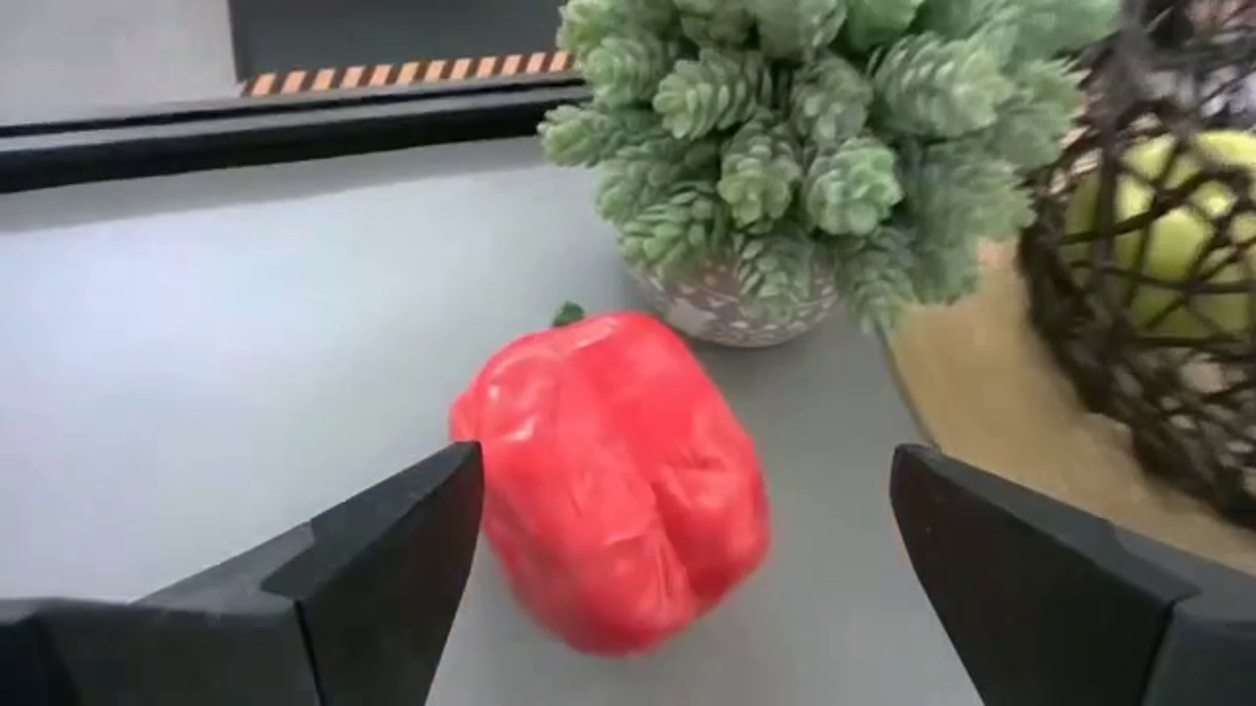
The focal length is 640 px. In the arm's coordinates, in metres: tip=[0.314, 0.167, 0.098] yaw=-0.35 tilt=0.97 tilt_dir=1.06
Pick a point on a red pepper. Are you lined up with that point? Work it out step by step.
Red pepper: pixel (611, 481)
Where the gripper would land if lowered vertically: (642, 539)
Gap right in the image ≈ -0.007 m
Gap up in the image ≈ 0.012 m
Image right, in the arm's axes = (cos(yaw), sin(yaw)) = (cos(-0.35), sin(-0.35)) = (0.939, -0.343)
Image up, in the arm's axes = (-sin(yaw), cos(yaw)) = (0.343, 0.939)
Move = gap right × image right + gap up × image up = -0.007 × (0.939, -0.343) + 0.012 × (0.343, 0.939) = (-0.002, 0.014) m
New position = tip + move = (0.314, 0.167) + (-0.002, 0.014) = (0.312, 0.181) m
Length of the move = √((-0.002)² + 0.014²) = 0.014 m
Lined up (within 0.02 m)? 0.014 < 0.02, so yes
